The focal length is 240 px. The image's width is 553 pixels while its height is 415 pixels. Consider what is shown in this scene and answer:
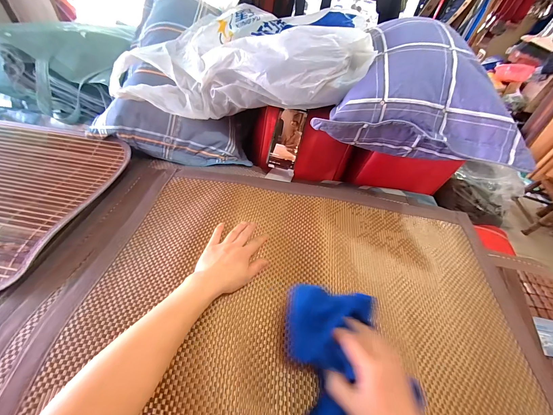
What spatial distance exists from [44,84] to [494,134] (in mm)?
1035

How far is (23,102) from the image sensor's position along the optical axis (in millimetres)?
710

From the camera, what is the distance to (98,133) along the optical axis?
58.6cm

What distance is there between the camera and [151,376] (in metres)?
0.278

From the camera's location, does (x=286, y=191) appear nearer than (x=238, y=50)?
No

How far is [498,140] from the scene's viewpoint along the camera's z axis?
1.459ft

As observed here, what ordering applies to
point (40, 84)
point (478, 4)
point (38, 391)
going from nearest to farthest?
point (38, 391)
point (40, 84)
point (478, 4)

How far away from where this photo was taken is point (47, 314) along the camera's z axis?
1.163 ft

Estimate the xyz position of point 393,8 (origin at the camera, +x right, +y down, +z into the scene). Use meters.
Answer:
(0.428, -0.723, 0.884)

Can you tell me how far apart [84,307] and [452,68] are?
0.748 meters

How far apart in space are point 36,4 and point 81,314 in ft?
4.079

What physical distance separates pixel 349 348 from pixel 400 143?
41.5cm

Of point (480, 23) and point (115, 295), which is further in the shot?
point (480, 23)

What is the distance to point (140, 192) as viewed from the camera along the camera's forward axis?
55.4cm

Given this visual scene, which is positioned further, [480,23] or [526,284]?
[480,23]

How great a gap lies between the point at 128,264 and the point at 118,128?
348 mm

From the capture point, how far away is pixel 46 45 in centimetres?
62.6

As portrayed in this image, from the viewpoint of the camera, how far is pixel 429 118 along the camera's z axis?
18.65 inches

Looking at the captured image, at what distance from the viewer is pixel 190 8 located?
743mm

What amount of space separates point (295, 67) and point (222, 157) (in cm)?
29.6

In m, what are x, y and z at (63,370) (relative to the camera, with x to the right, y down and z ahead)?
(-0.272, 0.207, 0.310)

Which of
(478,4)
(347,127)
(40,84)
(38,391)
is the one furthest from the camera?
(478,4)

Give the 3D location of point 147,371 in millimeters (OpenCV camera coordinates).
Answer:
(-145, 184, 273)
